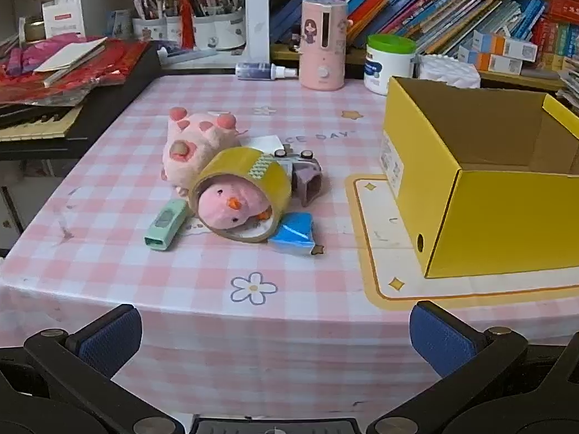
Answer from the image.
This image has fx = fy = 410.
Q: If the gripper traveled in a straight line from the camera to each object, which trip would be longer, the pink cylinder at (323, 18) or the small pink toy at (231, 201)?
A. the small pink toy
B. the pink cylinder
A: B.
Q: Suppose one were moved onto the camera's line of sight to the other, both keeping their distances. Which of the pink cylinder at (323, 18) or the small pink toy at (231, 201) would be blocked?
A. the small pink toy
B. the pink cylinder
A: B.
Q: If the pink cylinder at (323, 18) were slid straight toward the small pink toy at (231, 201), would it move left or right across the image?
A. right
B. left
A: B.
Q: To line the pink plush pig at (200, 135) up vertically with the pink cylinder at (323, 18) in the picture, must the pink plush pig at (200, 135) slide to the left?
A. yes
B. no
A: B.
